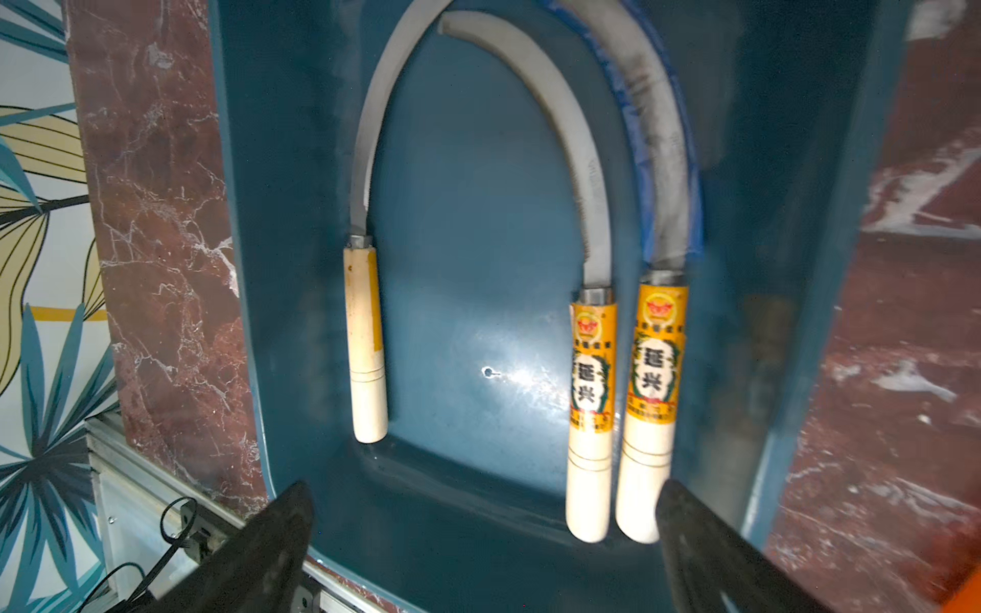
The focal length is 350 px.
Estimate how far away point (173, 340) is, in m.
0.354
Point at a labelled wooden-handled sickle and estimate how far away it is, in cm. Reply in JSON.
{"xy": [482, 28], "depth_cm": 17.6}
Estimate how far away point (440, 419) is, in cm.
24.1
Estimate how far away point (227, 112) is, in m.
0.167
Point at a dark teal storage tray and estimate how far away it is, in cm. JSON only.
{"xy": [441, 522], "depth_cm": 22.9}
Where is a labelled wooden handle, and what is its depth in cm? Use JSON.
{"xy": [366, 350], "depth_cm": 22.9}
